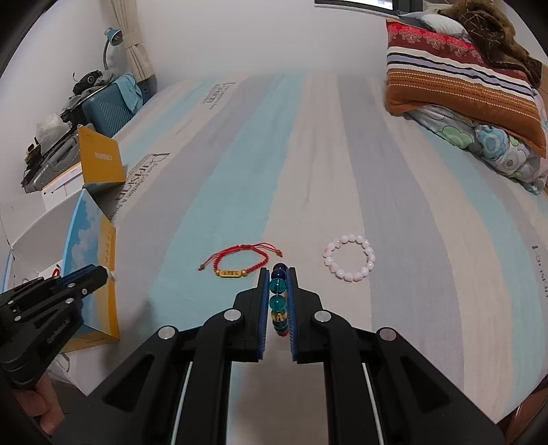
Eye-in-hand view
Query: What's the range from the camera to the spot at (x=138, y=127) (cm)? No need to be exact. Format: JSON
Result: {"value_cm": 68}
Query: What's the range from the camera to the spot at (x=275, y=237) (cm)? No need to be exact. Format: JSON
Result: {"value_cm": 31}
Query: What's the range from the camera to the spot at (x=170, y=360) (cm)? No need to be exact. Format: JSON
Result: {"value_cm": 5}
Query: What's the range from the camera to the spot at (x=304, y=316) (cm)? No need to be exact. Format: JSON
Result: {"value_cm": 8}
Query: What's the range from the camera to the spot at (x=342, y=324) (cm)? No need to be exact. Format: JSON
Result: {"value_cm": 7}
